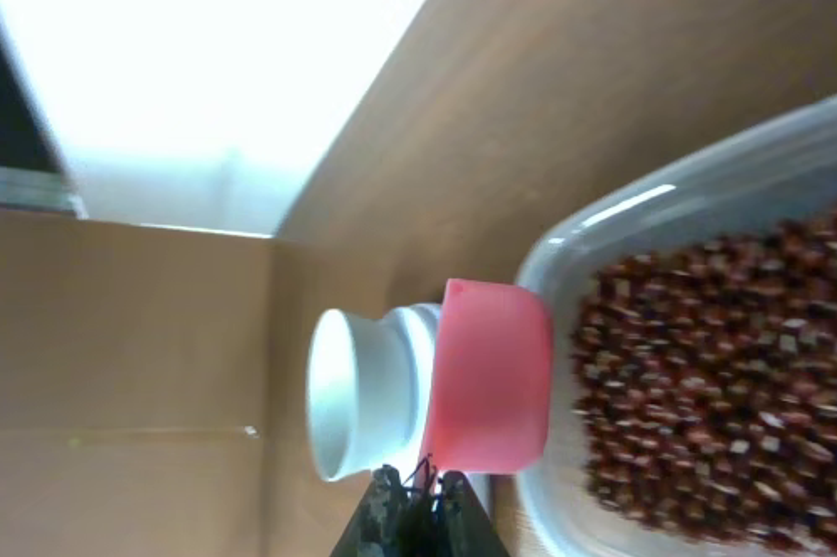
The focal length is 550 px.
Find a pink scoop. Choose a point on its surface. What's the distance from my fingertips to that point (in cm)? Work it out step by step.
Where the fingertips would meet: pixel (430, 497), depth ≈ 9.5 cm
Pink scoop: pixel (487, 426), depth ≈ 10.7 cm
Ahead = object depth - fingertip depth = 10.7 - 9.5 = 1.2 cm
Right of the fingertips ≈ 1.1 cm
Down from the fingertips ≈ -0.9 cm
Total distance = sqrt(ahead^2 + right^2 + down^2) = sqrt(1.2^2 + 1.1^2 + (-0.9)^2) = 1.9 cm
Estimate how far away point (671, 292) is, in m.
0.176
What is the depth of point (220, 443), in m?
1.094
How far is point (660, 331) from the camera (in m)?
0.179
